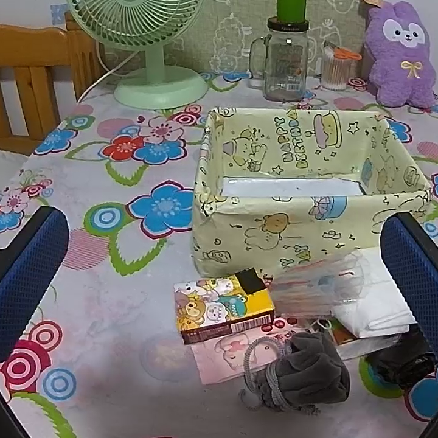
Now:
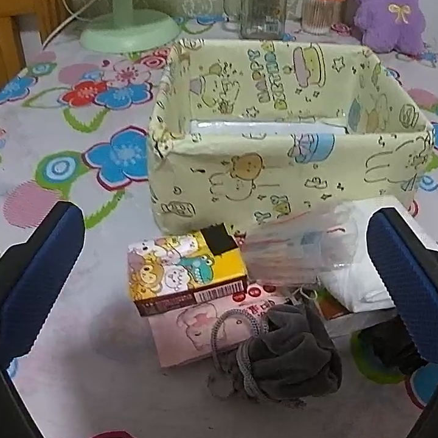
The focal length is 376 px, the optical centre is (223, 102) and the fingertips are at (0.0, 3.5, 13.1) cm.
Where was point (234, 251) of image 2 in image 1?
[264, 290]
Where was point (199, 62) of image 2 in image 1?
[231, 127]
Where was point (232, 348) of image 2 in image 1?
[262, 368]
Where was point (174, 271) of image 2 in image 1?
[214, 306]
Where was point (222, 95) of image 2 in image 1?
[251, 156]
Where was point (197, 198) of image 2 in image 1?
[233, 247]
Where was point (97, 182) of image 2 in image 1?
[141, 231]
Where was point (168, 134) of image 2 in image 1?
[212, 197]
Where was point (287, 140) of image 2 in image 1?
[308, 202]
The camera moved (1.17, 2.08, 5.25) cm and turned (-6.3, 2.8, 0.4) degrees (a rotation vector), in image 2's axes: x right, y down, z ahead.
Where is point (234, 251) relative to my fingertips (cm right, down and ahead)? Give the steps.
In image 1: (264, 290)
Lens distortion: too large to triangulate
Depth: about 22.5 cm
Right of the camera: about 0.7 cm
Down from the camera: about 9.5 cm
Offset = (right, down, depth) - fingertips = (0.7, 9.5, 22.5) - (0.0, 3.5, 13.1) = (0.7, 6.0, 9.4) cm
Is that point where the fingertips would close? no
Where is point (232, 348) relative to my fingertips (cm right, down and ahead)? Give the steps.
In image 1: (262, 368)
Lens distortion: too large to triangulate
Depth: about 18.5 cm
Right of the camera: about 0.5 cm
Down from the camera: about 14.4 cm
Offset = (right, down, depth) - fingertips = (0.5, 14.4, 18.5) - (0.0, 3.5, 13.1) = (0.5, 10.9, 5.4) cm
Is that point where the fingertips would close? no
